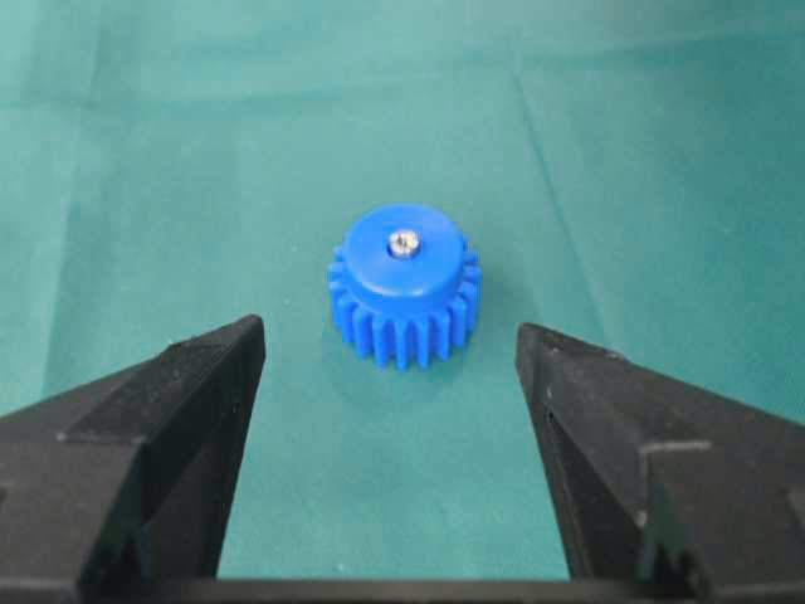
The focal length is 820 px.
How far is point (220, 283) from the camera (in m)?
0.378
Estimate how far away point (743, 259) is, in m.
0.380
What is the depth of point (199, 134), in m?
0.436
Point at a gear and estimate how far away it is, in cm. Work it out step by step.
Pixel: (404, 273)
Edges: (405, 205), (405, 368)
Apparent span = 368 - 205 = 163 px
True span: about 6.8 cm
Depth = focal length * true span / apparent span = 820 * 6.8 / 163 = 34.2 cm
